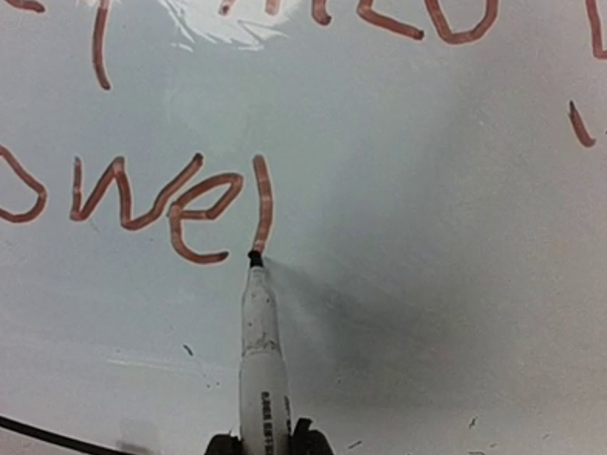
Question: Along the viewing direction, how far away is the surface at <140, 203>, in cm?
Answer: 13.2 cm from the camera.

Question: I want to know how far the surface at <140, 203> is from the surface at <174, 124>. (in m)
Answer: Around 0.023 m.

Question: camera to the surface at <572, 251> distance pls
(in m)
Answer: Somewhere near 0.126 m.

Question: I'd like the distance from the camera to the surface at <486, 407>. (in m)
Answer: It's about 0.147 m away.

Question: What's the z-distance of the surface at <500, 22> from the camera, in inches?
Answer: Estimated at 4.2 in.

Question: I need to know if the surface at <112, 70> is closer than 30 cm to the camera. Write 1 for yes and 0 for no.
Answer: 1

